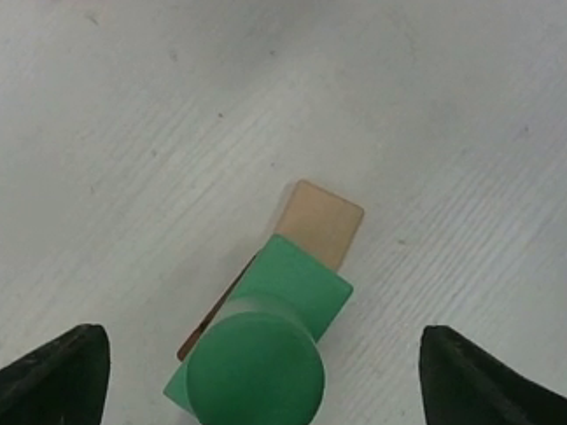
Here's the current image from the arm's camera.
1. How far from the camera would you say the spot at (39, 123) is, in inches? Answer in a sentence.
Along the camera's viewing axis, the spot at (39, 123) is 11.6 inches out.
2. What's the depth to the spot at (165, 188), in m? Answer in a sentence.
In this image, the depth of the spot at (165, 188) is roughly 0.295 metres.
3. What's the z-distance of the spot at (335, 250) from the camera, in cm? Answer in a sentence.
The z-distance from the camera to the spot at (335, 250) is 28.8 centimetres.
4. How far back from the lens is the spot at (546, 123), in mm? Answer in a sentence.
From the lens, the spot at (546, 123) is about 300 millimetres away.
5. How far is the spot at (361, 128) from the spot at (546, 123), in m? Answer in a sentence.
The direct distance between the spot at (361, 128) and the spot at (546, 123) works out to 0.082 metres.
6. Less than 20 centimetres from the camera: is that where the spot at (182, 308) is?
no
